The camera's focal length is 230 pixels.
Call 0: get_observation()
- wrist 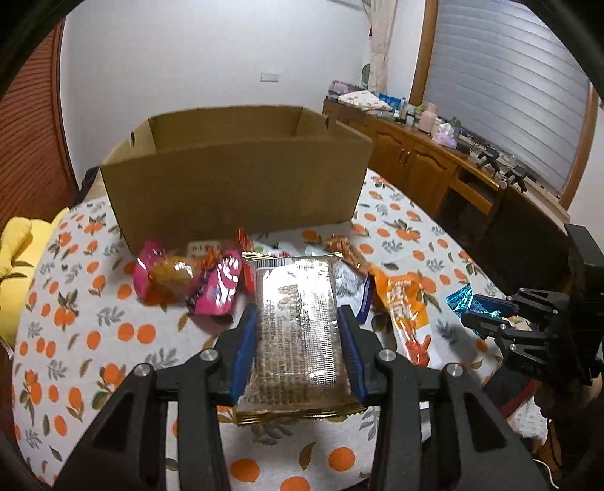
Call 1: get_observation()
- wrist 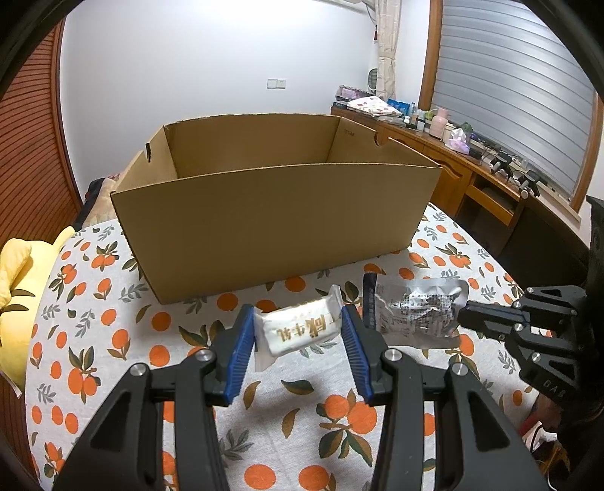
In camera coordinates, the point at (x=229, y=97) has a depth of 1572 millimetres.
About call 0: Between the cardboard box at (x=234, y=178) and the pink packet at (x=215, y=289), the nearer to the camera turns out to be the pink packet.
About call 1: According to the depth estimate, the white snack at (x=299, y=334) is 110 millimetres from the camera.
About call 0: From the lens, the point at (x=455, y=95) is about 1182 millimetres away.
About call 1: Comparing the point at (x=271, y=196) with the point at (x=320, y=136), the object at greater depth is the point at (x=320, y=136).
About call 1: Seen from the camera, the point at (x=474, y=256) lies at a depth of 297 millimetres.
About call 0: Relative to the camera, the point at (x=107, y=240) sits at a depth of 241 millimetres.
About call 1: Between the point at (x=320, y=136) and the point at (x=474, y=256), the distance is 333 millimetres.
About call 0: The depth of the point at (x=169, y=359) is 158 millimetres.
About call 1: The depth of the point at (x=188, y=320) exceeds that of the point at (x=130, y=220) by 61 millimetres.
